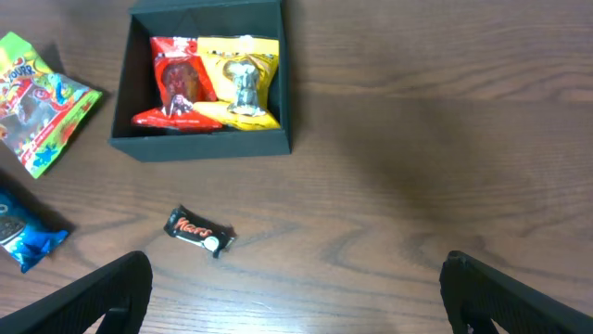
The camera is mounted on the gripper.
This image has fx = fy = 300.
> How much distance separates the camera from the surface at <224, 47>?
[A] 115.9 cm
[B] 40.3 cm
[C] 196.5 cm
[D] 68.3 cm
B
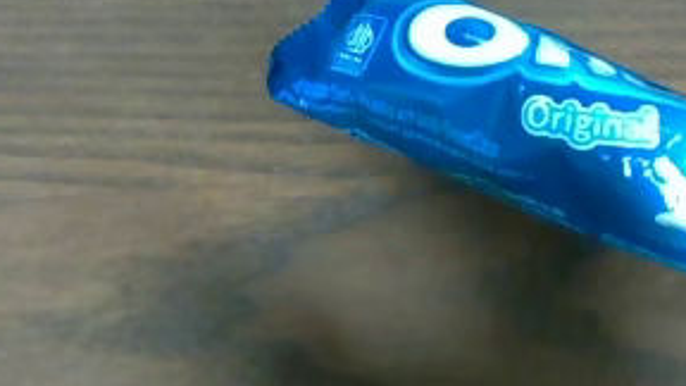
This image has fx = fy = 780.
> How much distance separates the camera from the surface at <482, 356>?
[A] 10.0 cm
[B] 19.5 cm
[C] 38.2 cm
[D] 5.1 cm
B
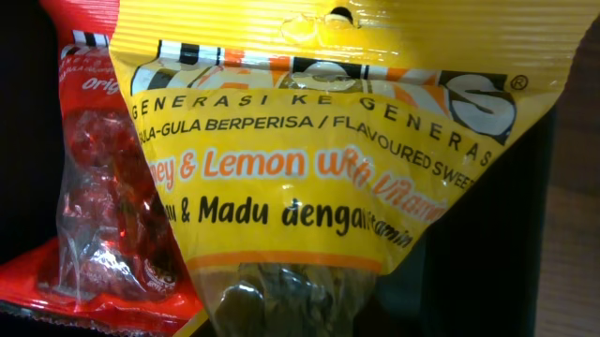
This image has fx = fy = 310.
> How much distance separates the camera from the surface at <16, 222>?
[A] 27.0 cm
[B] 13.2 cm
B
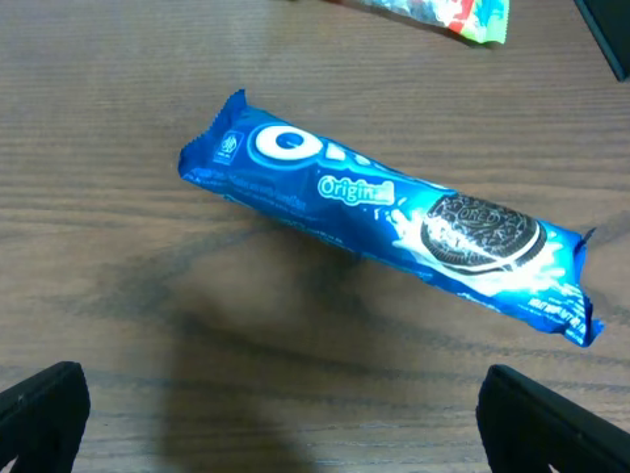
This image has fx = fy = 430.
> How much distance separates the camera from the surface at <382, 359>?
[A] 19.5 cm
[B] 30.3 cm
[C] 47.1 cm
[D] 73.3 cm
A
